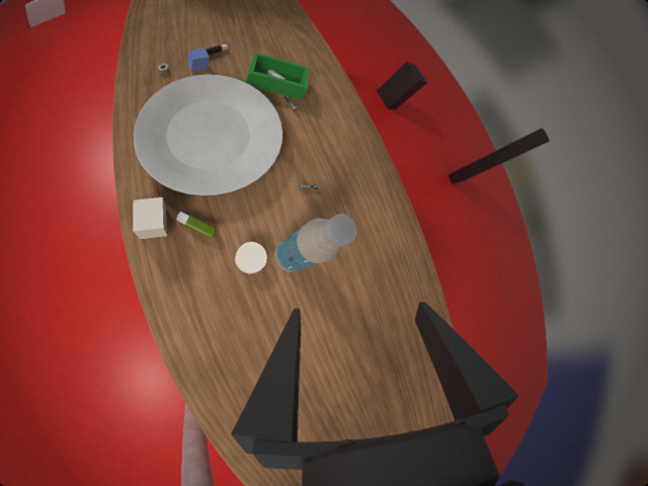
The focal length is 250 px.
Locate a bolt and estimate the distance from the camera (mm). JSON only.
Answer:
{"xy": [309, 186], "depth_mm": 405}

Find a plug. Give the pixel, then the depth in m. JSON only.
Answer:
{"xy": [196, 225], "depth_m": 0.302}

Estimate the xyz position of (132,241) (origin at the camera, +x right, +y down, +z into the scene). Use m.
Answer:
(-0.256, -0.002, 0.266)

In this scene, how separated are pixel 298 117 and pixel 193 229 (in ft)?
0.940

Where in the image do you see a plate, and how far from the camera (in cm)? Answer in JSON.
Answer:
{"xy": [208, 135], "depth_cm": 34.3}

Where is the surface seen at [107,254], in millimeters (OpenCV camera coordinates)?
(-995, 54, 851)

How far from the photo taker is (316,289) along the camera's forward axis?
37.8 cm

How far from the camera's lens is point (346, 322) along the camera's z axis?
0.390m

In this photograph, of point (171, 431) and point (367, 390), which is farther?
point (171, 431)

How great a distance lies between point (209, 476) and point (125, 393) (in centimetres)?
69.2

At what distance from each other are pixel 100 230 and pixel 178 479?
1.302 metres

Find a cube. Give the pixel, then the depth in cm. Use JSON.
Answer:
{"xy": [150, 218], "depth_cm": 25.1}

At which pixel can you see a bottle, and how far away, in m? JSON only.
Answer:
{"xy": [315, 243], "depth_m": 0.258}

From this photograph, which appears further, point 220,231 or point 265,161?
point 265,161

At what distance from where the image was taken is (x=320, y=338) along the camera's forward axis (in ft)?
1.190

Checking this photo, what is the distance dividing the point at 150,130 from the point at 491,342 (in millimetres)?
2954

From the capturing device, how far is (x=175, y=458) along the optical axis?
0.744 m

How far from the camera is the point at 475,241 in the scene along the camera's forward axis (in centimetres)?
222.3

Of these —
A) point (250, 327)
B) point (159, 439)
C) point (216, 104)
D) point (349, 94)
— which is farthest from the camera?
point (159, 439)

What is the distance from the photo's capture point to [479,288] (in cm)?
209.9

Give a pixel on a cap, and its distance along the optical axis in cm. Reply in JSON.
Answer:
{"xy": [250, 257], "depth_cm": 32.5}

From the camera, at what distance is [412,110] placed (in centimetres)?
223.6

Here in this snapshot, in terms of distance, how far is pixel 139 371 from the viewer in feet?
2.647
